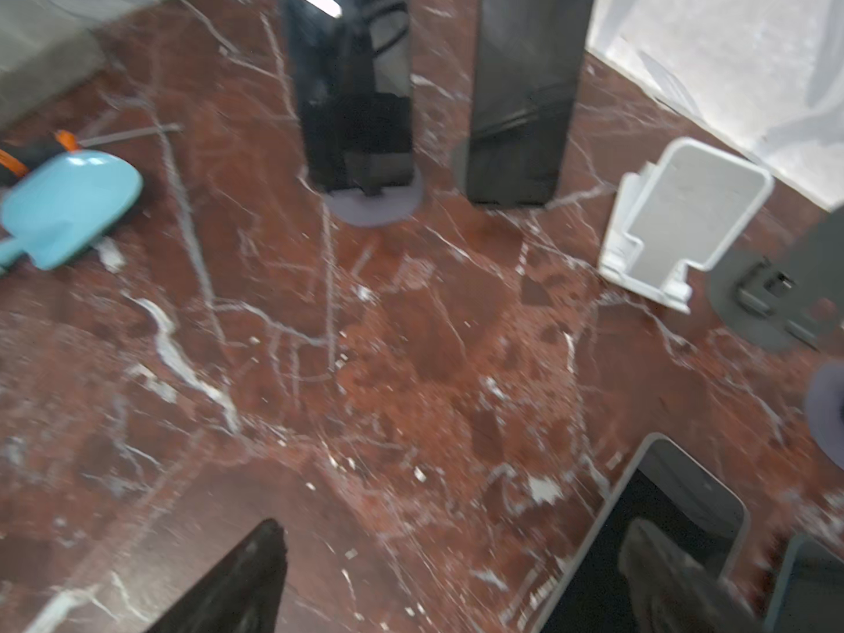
finger alignment to the white stand at pixel (691, 201): 0.163 m to the right and 0.033 m up
fingertip offset to the screwdriver: 0.311 m to the left, 0.052 m up and 0.241 m forward
the black phone at pixel (668, 492) lateral side: Right
measured depth of the black phone at pixel (668, 492): 0.246 m
